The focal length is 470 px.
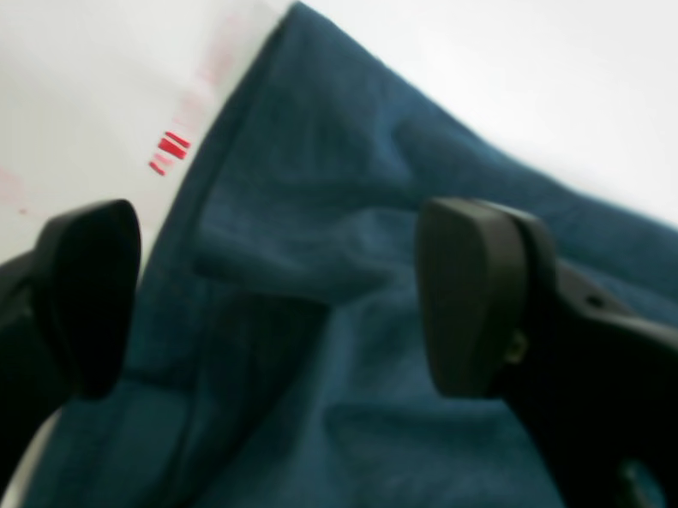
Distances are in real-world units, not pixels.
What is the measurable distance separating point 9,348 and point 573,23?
0.762ft

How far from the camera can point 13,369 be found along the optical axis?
6.7cm

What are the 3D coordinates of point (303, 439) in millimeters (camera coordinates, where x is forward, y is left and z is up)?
(149, 12, -60)

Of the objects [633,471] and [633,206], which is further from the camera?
[633,206]

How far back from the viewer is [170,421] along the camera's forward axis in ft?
0.461

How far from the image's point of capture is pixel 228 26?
6.64 inches

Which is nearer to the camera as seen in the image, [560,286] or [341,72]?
[560,286]

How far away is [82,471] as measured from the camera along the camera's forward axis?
0.132m

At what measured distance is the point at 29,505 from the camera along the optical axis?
0.127 meters

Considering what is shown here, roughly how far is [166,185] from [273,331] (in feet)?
0.200

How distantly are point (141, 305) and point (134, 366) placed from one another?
1.9 centimetres

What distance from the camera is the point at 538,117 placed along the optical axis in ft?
0.633

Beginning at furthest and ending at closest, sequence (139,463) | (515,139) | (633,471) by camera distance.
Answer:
(515,139) → (139,463) → (633,471)

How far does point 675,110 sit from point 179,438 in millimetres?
234

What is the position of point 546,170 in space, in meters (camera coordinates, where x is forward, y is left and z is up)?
(0.189, -0.079, 0.032)

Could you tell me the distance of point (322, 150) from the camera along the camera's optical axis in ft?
0.552

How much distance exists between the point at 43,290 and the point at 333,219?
4.14 inches

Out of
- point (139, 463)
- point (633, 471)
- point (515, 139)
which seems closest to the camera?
point (633, 471)

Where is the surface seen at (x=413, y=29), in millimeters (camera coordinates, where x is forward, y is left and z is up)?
(187, -28, 88)

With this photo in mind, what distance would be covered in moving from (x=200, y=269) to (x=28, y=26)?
104 millimetres

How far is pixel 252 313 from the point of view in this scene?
0.499ft

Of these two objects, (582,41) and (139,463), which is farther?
(582,41)

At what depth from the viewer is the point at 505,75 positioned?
0.193m
